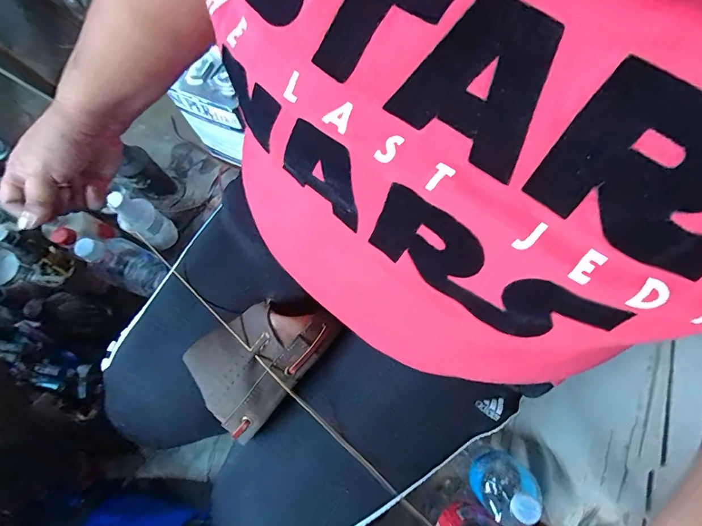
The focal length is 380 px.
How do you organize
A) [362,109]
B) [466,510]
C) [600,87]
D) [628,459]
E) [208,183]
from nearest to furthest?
[600,87] < [362,109] < [628,459] < [466,510] < [208,183]

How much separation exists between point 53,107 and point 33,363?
0.542m

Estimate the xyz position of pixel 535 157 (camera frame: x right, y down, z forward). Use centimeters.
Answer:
(6.7, -3.8, 13.9)

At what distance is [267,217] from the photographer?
28.2 centimetres

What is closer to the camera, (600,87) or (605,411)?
(600,87)

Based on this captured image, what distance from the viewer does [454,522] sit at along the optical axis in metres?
0.515

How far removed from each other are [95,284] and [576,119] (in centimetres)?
79.7

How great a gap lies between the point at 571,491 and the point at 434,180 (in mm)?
559

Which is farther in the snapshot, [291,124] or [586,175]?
[291,124]

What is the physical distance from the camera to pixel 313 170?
0.621 feet

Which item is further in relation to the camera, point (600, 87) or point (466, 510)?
point (466, 510)

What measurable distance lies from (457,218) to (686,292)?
0.086 m

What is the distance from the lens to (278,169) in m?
0.223

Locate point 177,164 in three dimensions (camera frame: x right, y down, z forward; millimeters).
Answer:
(-392, -222, 859)

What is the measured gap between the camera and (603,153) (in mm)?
130

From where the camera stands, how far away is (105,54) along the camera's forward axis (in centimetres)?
32.0

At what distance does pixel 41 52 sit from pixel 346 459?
47.72 inches

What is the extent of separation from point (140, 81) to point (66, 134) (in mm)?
79

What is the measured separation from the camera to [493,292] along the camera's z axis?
0.559 ft

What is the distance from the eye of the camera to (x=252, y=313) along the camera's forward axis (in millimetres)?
340

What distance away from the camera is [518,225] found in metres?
0.146

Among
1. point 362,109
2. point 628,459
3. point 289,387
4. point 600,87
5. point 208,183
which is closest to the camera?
point 600,87

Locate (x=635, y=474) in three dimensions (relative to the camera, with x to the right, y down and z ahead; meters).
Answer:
(0.337, 0.251, 0.451)
